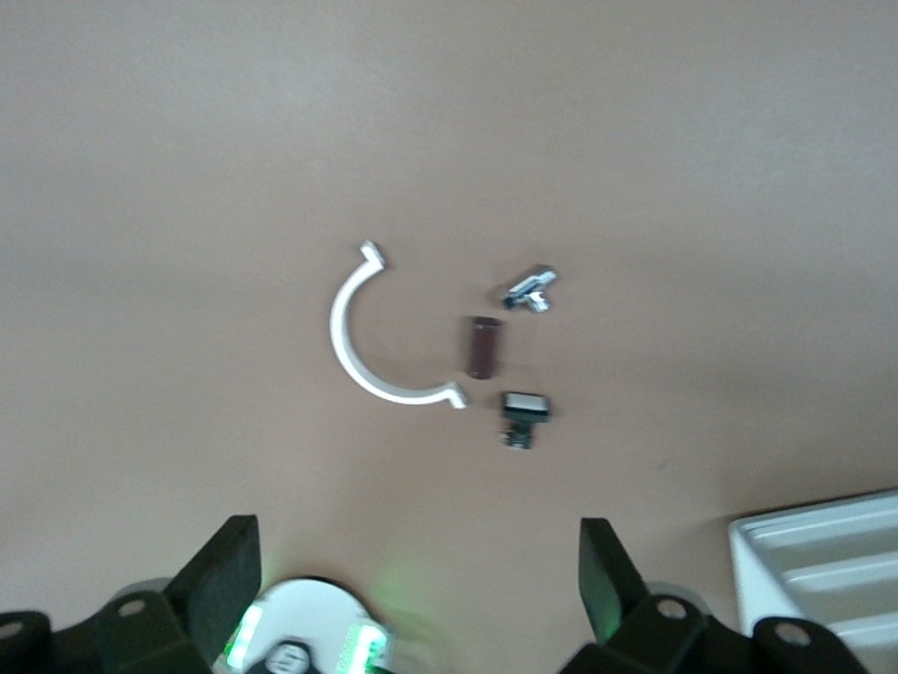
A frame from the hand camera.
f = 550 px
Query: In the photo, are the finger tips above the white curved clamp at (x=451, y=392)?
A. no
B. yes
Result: A. no
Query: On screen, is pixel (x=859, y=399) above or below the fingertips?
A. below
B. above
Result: B. above
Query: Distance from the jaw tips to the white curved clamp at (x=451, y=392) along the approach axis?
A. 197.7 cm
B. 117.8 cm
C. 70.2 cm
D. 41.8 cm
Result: D. 41.8 cm
